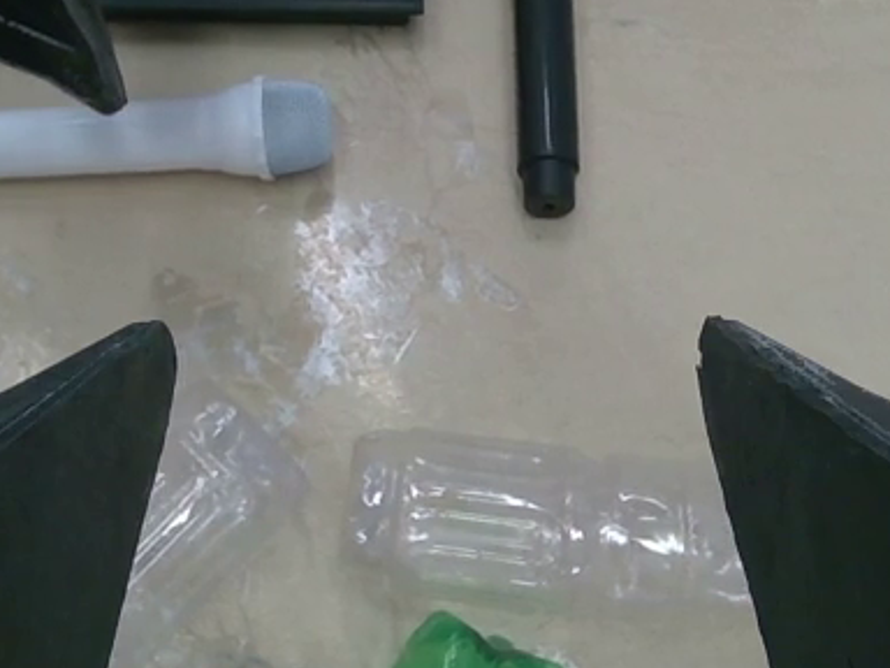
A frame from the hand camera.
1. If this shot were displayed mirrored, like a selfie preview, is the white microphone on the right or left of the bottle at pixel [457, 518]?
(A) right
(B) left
A
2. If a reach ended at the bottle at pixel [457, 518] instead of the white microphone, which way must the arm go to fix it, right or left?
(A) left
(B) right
A
